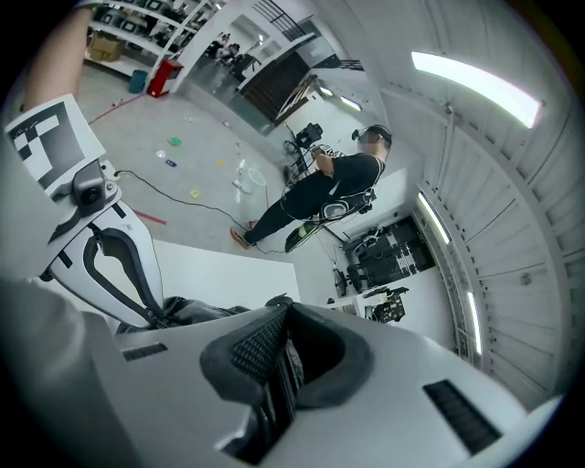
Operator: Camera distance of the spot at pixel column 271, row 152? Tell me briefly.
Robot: 9.0 ft from the camera.
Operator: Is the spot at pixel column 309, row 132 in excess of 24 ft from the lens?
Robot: No.
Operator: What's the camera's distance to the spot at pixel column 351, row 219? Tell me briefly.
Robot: The camera is 11.4 ft from the spot at pixel column 351, row 219.
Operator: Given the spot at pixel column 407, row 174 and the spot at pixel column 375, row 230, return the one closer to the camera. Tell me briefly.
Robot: The spot at pixel column 407, row 174 is closer to the camera.
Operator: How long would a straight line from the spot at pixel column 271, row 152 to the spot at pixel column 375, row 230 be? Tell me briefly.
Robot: Estimated: 11.9 ft.
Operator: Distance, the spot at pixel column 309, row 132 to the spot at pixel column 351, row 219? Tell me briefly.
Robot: Approximately 8.4 ft.
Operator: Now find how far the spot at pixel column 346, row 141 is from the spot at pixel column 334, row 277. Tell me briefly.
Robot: They're about 11.2 ft apart.
